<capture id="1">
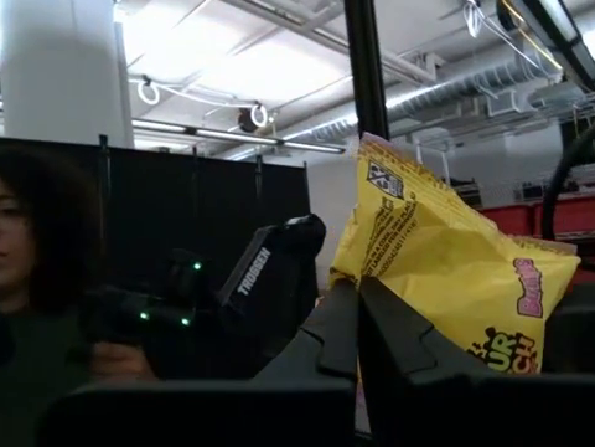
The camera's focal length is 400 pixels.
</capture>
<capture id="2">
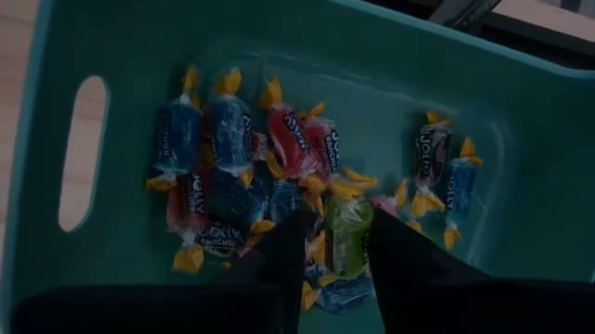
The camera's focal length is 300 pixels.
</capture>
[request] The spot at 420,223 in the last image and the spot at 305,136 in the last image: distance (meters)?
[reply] 0.08 m
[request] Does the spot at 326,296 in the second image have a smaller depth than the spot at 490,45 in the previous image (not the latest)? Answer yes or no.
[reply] Yes
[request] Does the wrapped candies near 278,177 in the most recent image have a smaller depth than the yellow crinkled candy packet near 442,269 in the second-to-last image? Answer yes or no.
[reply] No
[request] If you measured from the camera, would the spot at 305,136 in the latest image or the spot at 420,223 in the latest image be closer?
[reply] The spot at 305,136 in the latest image
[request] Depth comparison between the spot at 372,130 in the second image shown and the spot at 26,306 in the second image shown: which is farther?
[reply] The spot at 372,130 in the second image shown
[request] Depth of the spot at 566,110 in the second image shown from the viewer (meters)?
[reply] 0.13 m
